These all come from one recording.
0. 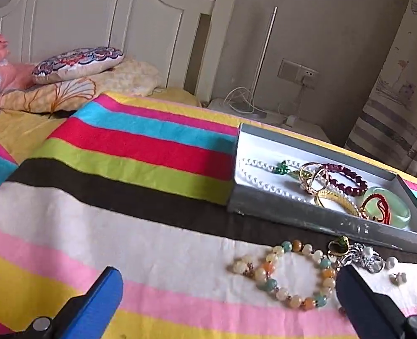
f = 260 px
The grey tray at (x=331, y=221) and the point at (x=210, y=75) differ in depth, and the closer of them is the grey tray at (x=331, y=221).
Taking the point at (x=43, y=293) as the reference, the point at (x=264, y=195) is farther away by 9.5 cm.
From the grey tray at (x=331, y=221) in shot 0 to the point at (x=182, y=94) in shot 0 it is 91.7 cm.
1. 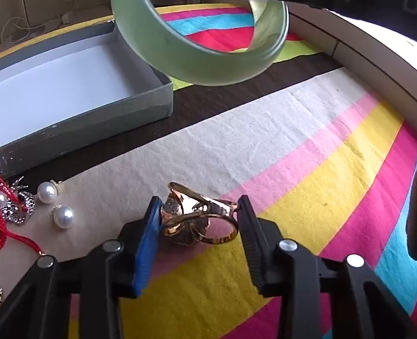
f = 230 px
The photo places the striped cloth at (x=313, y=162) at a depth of 16.9 cm.
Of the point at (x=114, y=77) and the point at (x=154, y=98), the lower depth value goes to the point at (x=154, y=98).
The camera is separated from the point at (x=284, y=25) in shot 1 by 8.3 cm.
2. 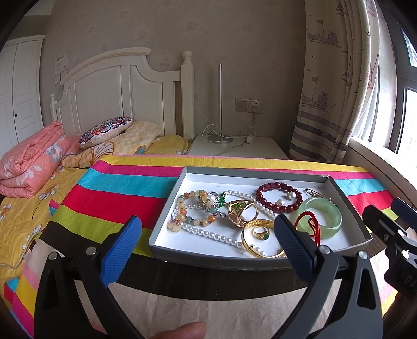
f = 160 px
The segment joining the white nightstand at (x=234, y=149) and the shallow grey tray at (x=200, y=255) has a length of 73.0 cm.
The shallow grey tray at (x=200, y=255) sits 13.9 cm from the camera.
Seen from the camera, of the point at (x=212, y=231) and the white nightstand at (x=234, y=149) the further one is the white nightstand at (x=234, y=149).
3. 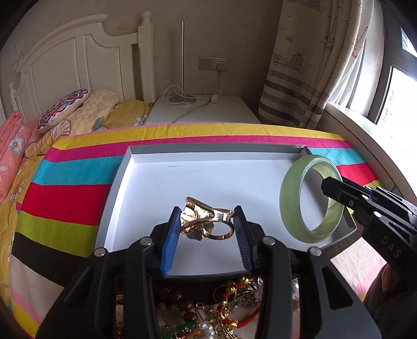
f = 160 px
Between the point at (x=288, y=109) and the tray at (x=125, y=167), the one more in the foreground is the tray at (x=125, y=167).
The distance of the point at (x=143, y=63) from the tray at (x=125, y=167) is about 80.9 cm.
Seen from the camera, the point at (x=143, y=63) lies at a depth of 69.4 cm.
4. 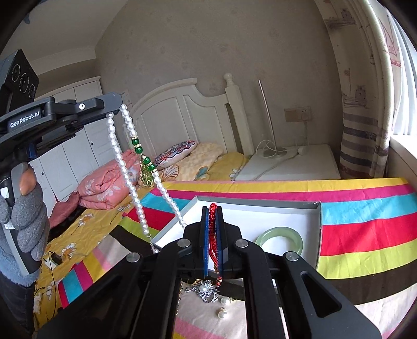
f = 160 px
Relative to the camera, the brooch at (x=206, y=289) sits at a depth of 18.6 cm.
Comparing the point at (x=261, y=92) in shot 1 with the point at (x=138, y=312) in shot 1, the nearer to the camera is the point at (x=138, y=312) in shot 1.
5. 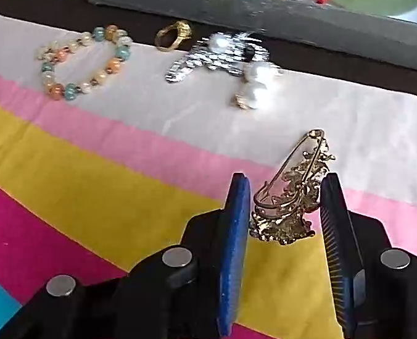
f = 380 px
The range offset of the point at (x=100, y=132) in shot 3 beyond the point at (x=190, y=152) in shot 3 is 6.5 cm.
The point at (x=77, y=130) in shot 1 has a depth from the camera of 13.4 cm.
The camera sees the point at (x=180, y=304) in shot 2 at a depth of 11.4 cm.
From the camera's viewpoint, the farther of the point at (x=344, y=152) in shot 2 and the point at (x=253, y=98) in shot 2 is the point at (x=253, y=98) in shot 2.
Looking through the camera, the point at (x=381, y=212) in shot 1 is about 15.0 cm away.
